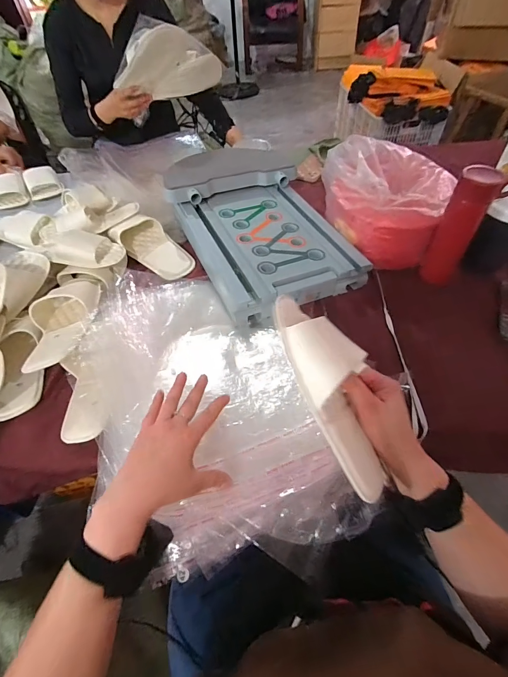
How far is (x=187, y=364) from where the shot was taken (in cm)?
55.1

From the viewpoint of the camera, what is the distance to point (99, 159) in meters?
0.91

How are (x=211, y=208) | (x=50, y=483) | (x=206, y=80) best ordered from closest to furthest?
(x=50, y=483), (x=211, y=208), (x=206, y=80)

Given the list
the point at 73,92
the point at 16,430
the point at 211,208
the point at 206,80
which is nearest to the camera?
the point at 16,430

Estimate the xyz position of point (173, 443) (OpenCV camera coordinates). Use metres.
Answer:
(-0.090, 0.116, 0.365)

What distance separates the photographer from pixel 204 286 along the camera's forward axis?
2.231ft

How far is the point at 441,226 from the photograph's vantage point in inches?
25.41

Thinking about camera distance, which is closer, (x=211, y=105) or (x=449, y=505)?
(x=449, y=505)

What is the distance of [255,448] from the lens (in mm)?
454

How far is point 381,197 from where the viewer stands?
0.64m

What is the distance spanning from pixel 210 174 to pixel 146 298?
41.5 centimetres

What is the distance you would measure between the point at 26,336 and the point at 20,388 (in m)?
0.10

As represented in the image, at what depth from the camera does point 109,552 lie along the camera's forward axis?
0.31 m

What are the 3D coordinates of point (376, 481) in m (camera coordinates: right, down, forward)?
(0.132, 0.154, 0.354)

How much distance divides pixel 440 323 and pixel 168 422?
19.67 inches

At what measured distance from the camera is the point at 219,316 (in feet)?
2.14

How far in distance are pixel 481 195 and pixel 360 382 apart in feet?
1.38

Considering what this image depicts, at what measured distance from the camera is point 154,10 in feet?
3.47

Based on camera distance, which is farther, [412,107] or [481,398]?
[412,107]

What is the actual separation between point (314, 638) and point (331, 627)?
25 mm

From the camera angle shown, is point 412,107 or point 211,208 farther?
point 412,107

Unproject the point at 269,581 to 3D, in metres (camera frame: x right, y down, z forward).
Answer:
(0.022, 0.346, 0.467)

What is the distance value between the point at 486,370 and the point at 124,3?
58.24 inches
